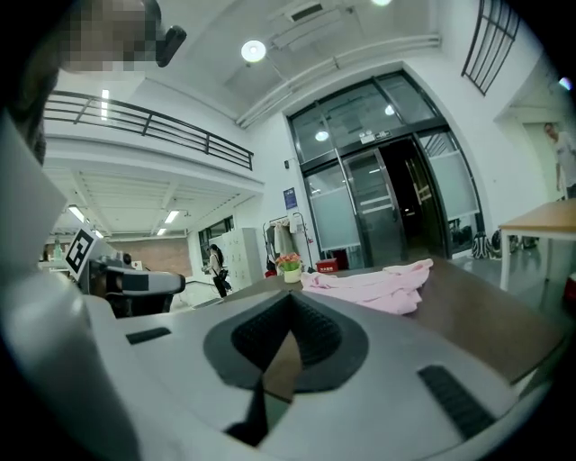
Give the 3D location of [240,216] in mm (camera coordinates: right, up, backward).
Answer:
(-1472, 274, -3906)

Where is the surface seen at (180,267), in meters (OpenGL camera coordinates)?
(-5.316, -2.044, -5.384)

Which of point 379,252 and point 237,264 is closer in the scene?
point 379,252

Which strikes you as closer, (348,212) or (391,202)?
(391,202)

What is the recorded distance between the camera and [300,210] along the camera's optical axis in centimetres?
285.5

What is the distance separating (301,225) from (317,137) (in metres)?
2.249

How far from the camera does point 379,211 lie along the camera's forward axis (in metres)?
2.306

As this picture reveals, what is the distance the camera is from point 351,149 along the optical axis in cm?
246.1

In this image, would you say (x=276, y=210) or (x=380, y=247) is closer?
(x=380, y=247)

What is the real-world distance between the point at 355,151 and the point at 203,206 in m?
4.575

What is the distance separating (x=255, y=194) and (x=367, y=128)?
10.115 feet

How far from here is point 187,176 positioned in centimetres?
185.4

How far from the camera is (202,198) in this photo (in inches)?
135.93

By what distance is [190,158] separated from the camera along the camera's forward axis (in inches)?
71.87

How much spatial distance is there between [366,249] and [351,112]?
10.335 feet

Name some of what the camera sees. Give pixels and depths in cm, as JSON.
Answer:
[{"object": "pink garment", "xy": [373, 284], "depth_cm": 50.3}]

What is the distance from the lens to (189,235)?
6.174 metres

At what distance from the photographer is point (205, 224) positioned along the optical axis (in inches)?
210.30
